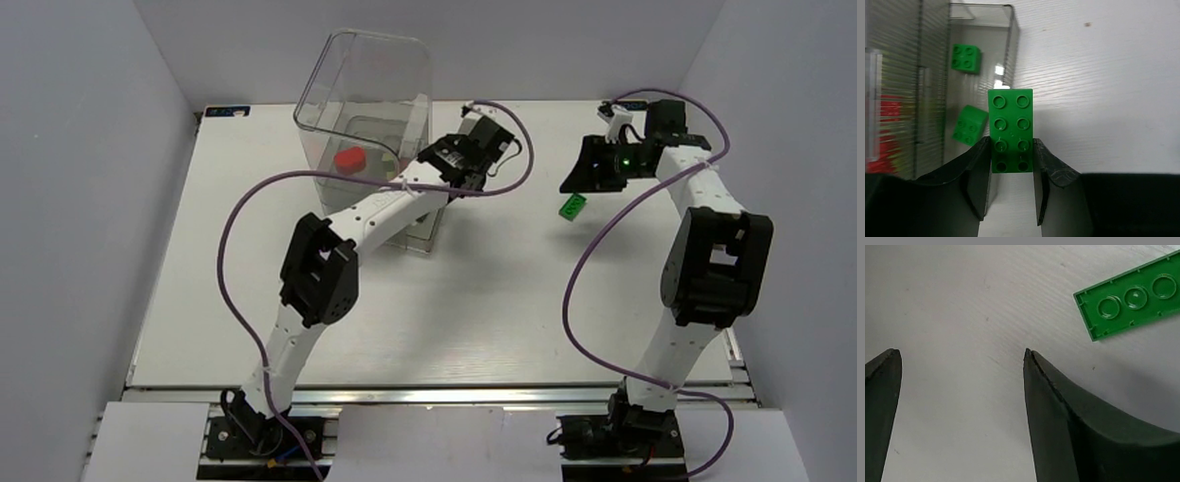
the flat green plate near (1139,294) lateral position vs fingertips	right by 10 cm
